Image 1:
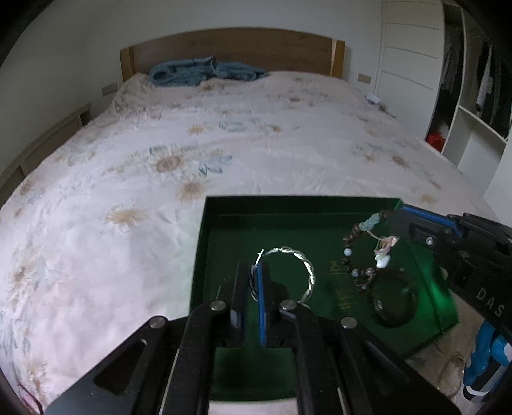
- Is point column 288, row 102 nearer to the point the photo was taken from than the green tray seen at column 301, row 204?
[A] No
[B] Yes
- A
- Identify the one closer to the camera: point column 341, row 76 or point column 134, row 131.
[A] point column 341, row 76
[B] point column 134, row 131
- B
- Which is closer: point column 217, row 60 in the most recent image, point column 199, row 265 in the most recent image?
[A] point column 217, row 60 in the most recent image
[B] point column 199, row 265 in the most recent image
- B
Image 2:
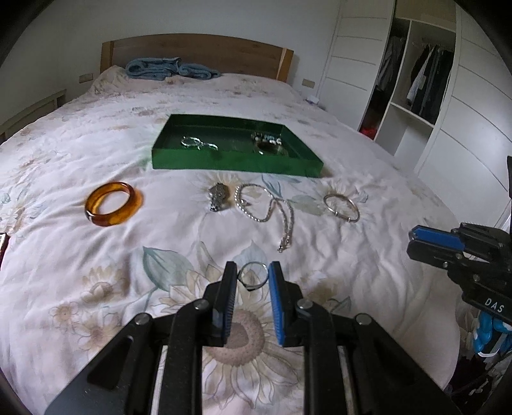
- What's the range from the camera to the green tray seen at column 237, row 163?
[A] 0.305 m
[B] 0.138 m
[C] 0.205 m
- A
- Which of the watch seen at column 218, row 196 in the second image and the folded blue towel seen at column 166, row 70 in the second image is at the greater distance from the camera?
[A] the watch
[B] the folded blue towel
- B
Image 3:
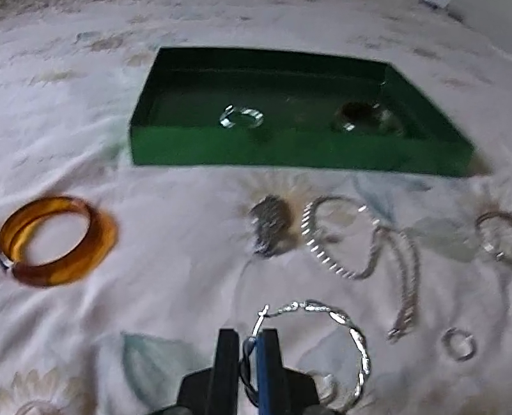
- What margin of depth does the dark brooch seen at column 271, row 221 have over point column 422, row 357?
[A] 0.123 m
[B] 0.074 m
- B
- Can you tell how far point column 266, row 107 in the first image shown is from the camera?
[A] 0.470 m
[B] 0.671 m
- B
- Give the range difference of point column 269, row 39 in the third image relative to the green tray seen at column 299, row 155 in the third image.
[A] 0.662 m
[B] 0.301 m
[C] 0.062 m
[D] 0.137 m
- B
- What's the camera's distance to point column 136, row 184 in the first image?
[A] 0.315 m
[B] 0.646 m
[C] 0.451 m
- A
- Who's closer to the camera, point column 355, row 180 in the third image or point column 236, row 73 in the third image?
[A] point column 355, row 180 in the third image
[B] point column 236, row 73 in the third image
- A
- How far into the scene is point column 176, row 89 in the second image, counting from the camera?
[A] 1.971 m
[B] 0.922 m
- B
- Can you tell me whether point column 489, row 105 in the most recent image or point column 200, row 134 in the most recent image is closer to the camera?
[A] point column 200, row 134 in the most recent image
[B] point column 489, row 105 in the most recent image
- A
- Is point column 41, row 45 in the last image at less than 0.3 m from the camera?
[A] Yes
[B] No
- B
